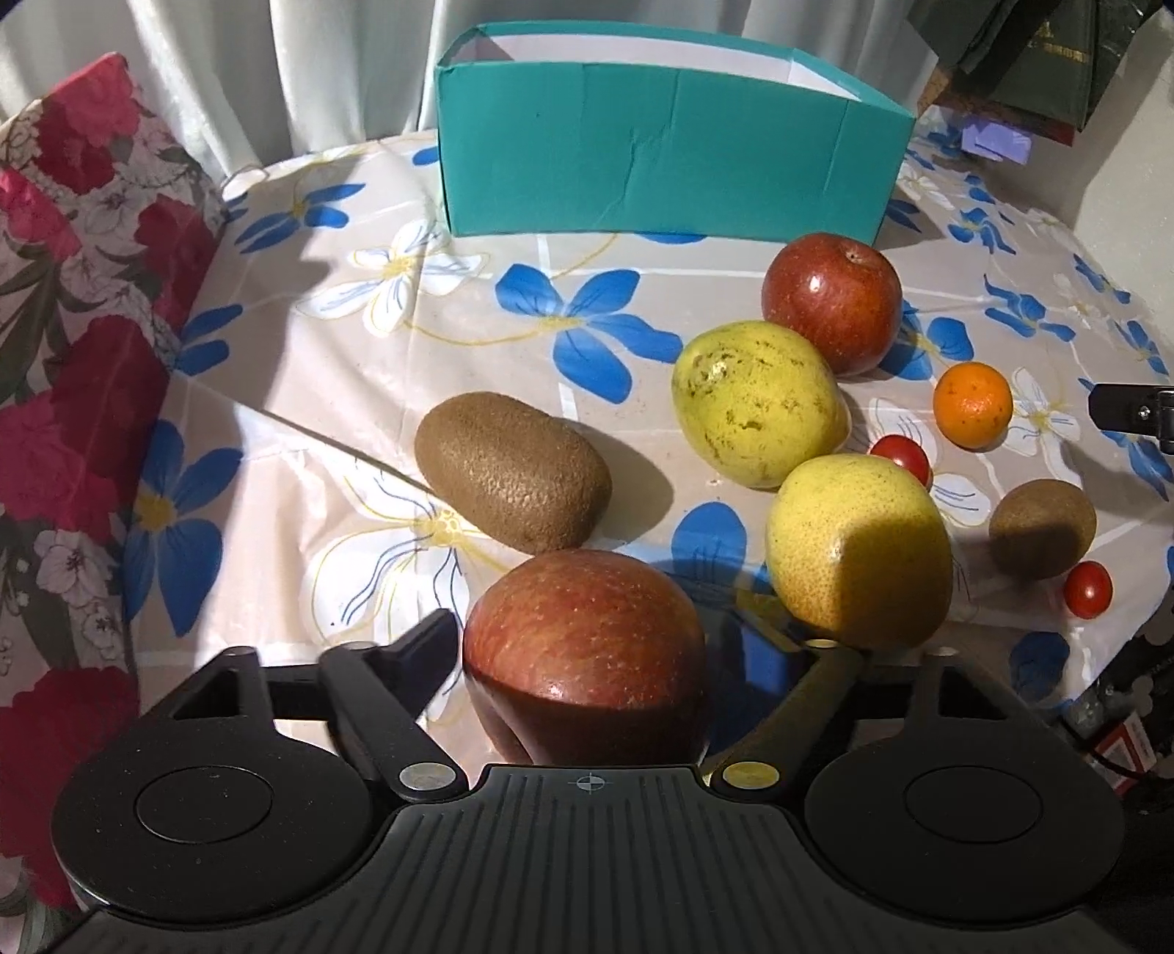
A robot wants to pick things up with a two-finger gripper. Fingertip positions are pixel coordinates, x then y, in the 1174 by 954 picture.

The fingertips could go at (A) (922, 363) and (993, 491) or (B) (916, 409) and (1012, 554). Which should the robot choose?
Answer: A

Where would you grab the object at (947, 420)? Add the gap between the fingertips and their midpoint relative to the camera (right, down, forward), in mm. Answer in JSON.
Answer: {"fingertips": [[914, 380], [1005, 463]], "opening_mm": 63, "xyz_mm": [183, -31, 223]}

